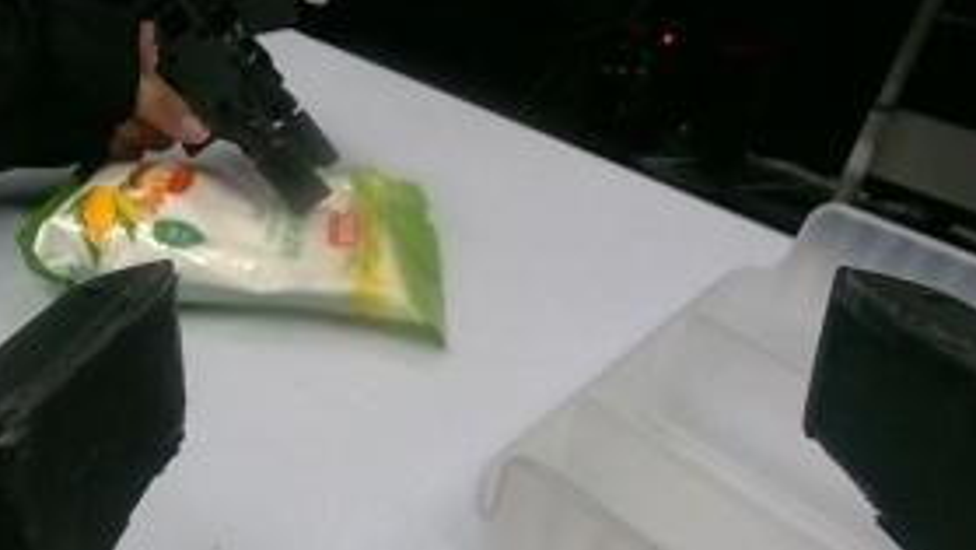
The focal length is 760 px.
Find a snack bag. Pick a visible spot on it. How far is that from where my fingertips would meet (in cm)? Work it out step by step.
Where the fingertips would meet: at (478, 313), depth ≈ 11.2 cm
Snack bag: at (341, 260), depth ≈ 38.8 cm
Forward = object depth − fingertip depth = 38.8 − 11.2 = 27.6 cm
Right of the fingertips ≈ -4.8 cm
Down from the fingertips ≈ -1.1 cm
Total distance = √(forward² + right² + down²) = √(27.6² + (-4.8)² + (-1.1)²) = 28.0 cm
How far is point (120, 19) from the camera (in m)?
0.403
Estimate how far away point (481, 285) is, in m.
0.423
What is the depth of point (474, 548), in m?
0.279
